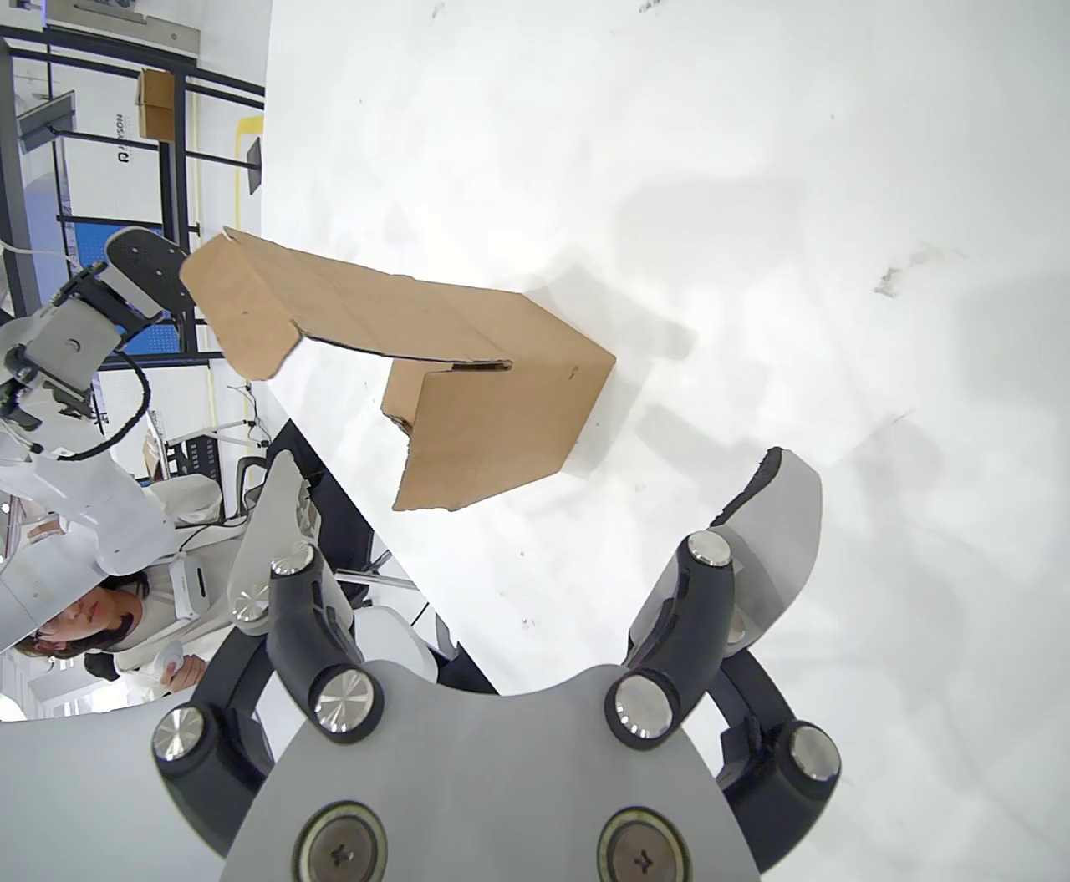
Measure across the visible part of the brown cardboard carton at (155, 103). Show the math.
Real span ≈ 17.5 cm
Edges: (155, 69), (155, 139)
Span in pixels = 139 - 69 = 70 px
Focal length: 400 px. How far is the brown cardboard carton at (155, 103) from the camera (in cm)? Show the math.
Depth = focal length × real span / span in pixels = 400 × 17.5 / 70 = 100.0 cm
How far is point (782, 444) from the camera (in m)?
0.159
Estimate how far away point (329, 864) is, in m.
0.043
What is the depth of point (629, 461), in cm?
21.4
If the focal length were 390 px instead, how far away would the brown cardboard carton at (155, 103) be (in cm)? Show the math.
Depth = focal length × real span / span in pixels = 390 × 17.5 / 70 = 97.5 cm
